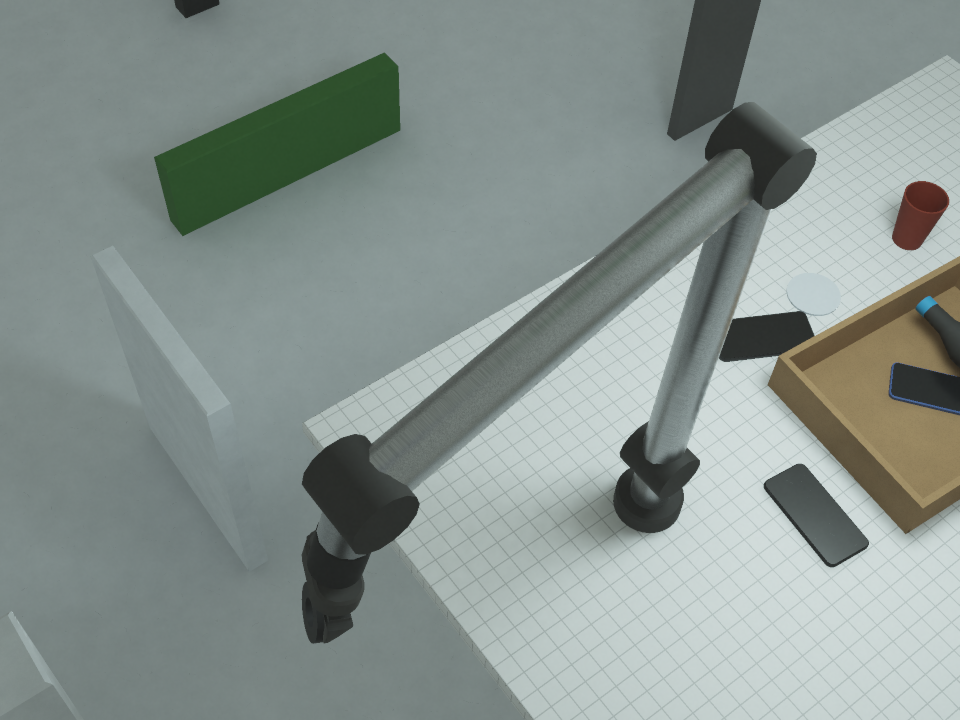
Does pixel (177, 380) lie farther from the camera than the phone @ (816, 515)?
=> Yep
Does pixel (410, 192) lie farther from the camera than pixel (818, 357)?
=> Yep
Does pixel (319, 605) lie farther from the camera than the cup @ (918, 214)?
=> Nope
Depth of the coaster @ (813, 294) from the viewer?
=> 1.98 m
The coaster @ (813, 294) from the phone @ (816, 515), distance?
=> 0.41 m
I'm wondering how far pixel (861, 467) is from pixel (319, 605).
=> 0.91 m
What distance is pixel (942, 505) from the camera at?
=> 1.73 m
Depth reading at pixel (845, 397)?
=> 1.87 m
